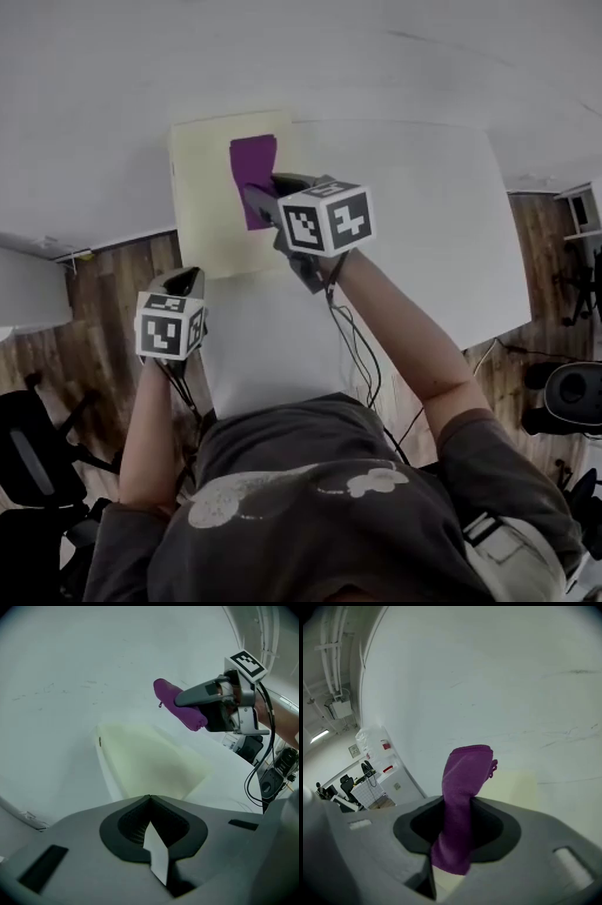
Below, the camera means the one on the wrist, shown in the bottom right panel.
### How far are the cloth @ 469,766 and the spot at 524,759 from each other?
(A) 0.217 meters
(B) 0.127 meters
(A)

### Using depth, how far is the spot at 487,675 from the spot at 397,705?
(A) 0.511 meters
(B) 0.730 meters
(A)

### What is the depth value of the spot at 399,799?
(A) 0.394 meters
(B) 1.539 meters
(C) 0.779 meters
(D) 3.040 meters
(C)

### Along the viewing direction, how far away is the cloth @ 469,766?
(A) 0.053 meters
(B) 0.108 meters
(B)

### Report the depth value at the spot at 487,675.
(A) 0.166 meters
(B) 0.035 meters
(C) 0.076 meters
(A)

### When you look at this photo, can you tell me which of the two, the spot at 397,705 or the spot at 437,799, is positioned farther away from the camera that took it?
(A) the spot at 397,705
(B) the spot at 437,799
(A)

### How far off is the spot at 522,741 from whoever took this picture?
(A) 0.105 meters
(B) 0.198 meters
(C) 0.056 meters
(D) 0.030 meters
(B)

